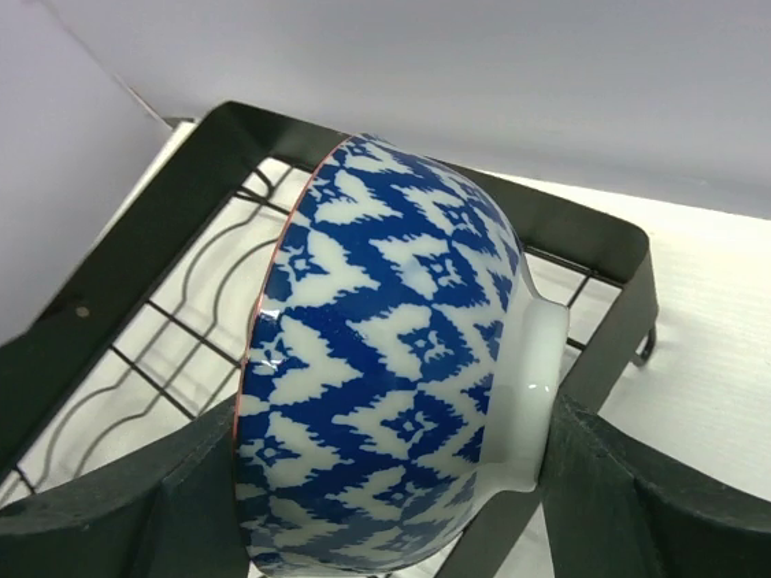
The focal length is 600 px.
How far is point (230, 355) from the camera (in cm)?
33.0
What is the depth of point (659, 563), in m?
0.073
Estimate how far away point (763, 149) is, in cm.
25.1
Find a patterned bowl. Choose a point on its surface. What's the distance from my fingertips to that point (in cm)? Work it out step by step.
Where the fingertips would meet: at (401, 400), depth ~ 14.9 cm
Patterned bowl: at (399, 373), depth ~ 11.0 cm
Forward = object depth - fingertip depth = 11.0 - 14.9 = -3.9 cm
Right of the fingertips ~ 0.0 cm
Down from the fingertips ~ -1.0 cm
Straight-line distance = sqrt(forward**2 + right**2 + down**2) = sqrt((-3.9)**2 + 0.0**2 + (-1.0)**2) = 4.0 cm
